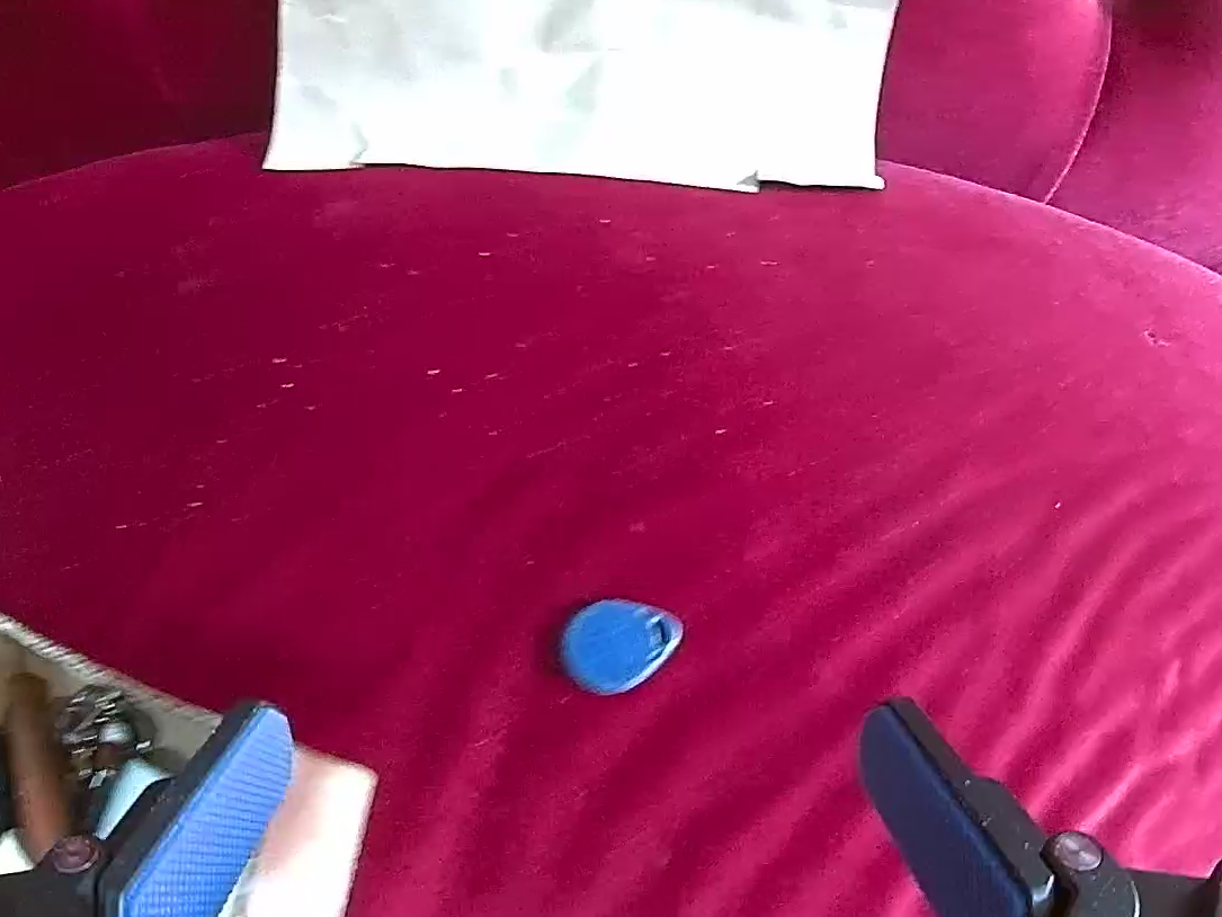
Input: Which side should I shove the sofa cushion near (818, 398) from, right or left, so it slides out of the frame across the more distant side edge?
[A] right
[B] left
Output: A
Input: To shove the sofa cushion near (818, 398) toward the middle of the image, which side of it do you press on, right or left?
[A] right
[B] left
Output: A
